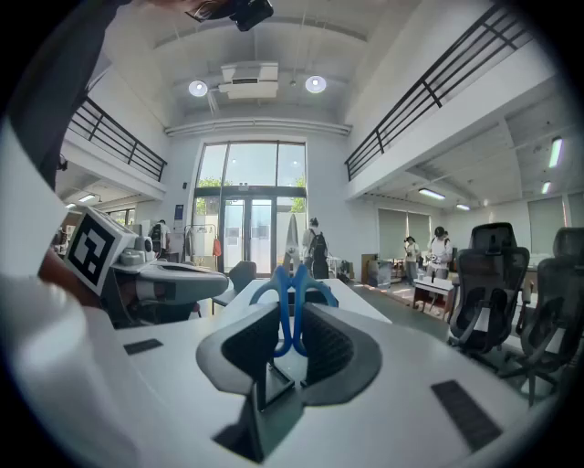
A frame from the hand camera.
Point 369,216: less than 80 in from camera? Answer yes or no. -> no
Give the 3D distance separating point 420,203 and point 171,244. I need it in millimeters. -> Just about 9455 mm.
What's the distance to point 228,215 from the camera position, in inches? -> The camera is 159.7 in from point 228,215.
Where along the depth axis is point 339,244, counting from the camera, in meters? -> Around 4.125 m.
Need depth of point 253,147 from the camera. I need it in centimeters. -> Depth: 426.9 cm.
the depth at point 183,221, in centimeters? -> Maybe 352.9 cm.
